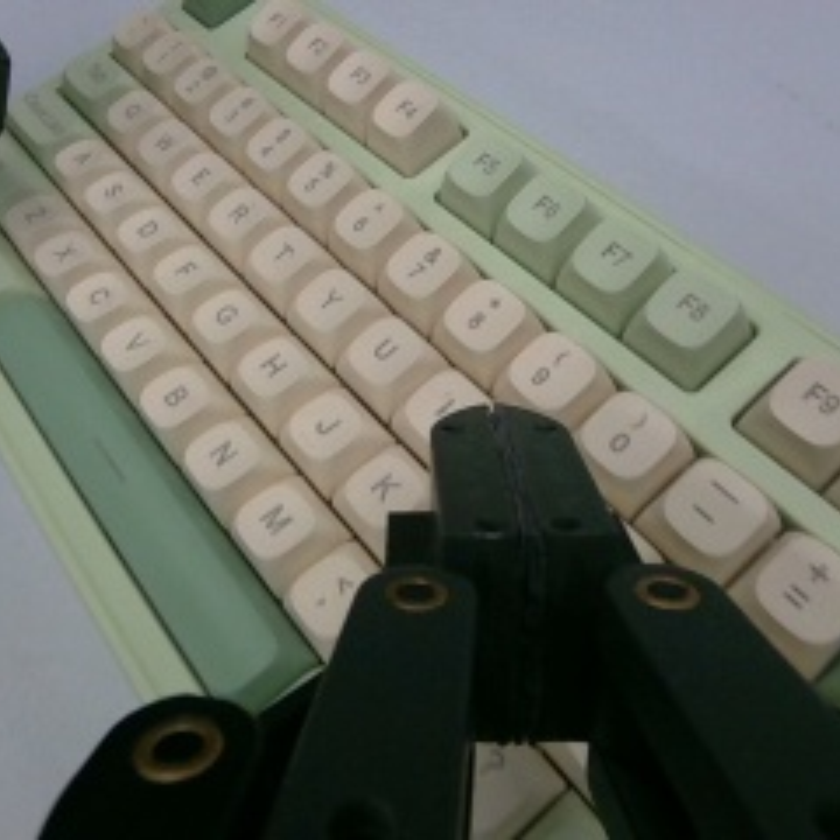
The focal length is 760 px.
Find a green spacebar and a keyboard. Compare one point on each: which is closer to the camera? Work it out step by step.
Green spacebar: at (250, 656), depth ≈ 13.1 cm
Keyboard: at (260, 257), depth ≈ 17.7 cm
Compare the depths: 13.1 < 17.7
Closer to the camera: green spacebar
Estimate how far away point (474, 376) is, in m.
0.155
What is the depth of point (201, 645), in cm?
13.3
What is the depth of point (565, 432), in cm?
10.2
